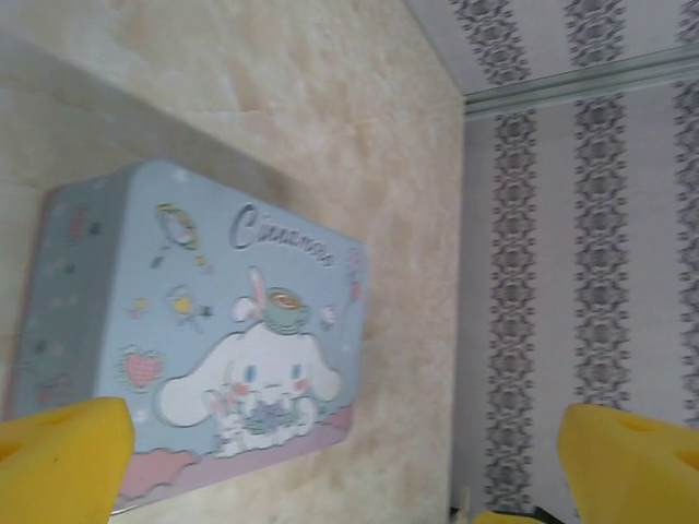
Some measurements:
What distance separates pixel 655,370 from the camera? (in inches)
Its depth is about 24.2 in.
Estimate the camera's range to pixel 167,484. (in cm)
Looks like 16.3 cm.
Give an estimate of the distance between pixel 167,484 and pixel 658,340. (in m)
It's about 0.698 m.
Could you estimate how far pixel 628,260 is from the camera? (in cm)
65.6 cm, roughly.
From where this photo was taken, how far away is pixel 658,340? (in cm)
61.9 cm or so.
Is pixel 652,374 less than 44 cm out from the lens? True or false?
false
